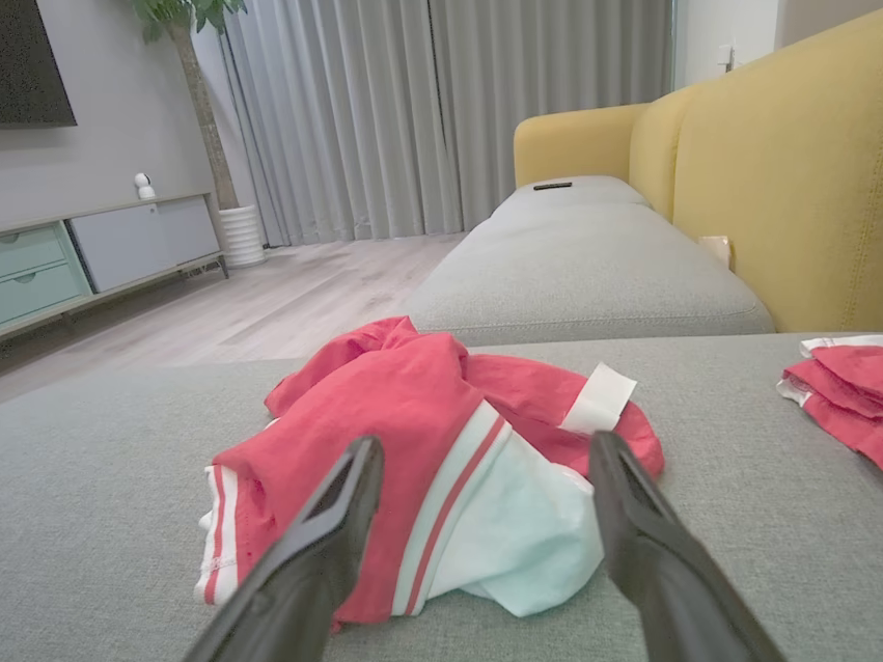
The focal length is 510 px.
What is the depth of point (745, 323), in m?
0.663
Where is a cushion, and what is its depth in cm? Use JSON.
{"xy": [573, 272], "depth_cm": 77.8}
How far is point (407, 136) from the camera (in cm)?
363.7
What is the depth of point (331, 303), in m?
2.288
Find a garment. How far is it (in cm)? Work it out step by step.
Location: (485, 526)
Edge pixels: (415, 613), (454, 338)
Apparent span = √((454 − 415)² + (613 − 338)²) = 278 px
Actual span ≈ 12.0 cm
Distance from the camera = focal length × actual span / apparent span = 510 × 12.0 / 278 = 22.0 cm
